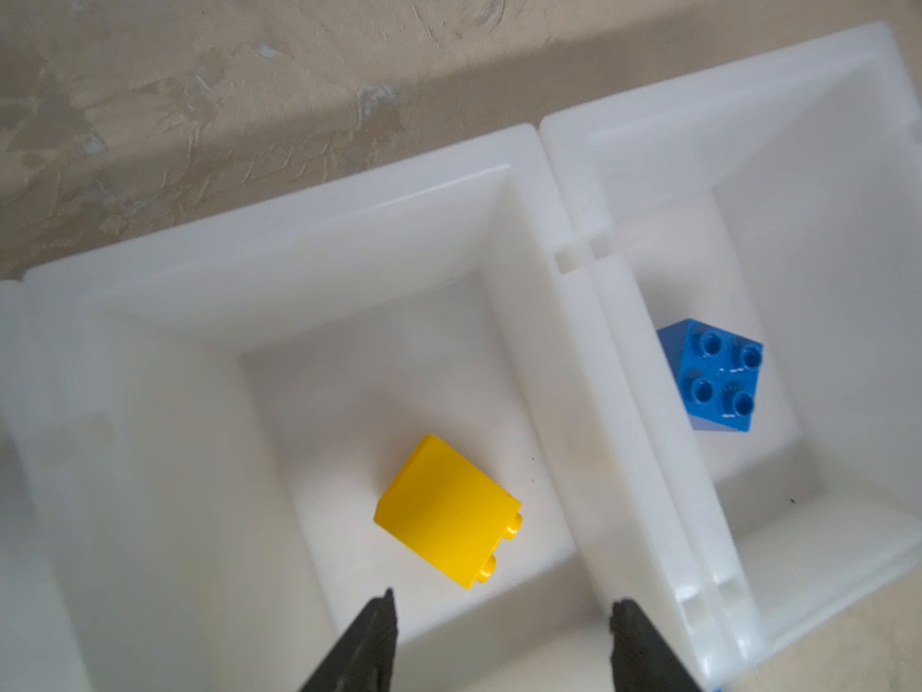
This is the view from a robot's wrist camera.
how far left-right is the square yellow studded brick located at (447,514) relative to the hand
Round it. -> Left 2 cm.
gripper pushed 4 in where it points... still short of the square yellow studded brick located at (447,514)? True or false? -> False.
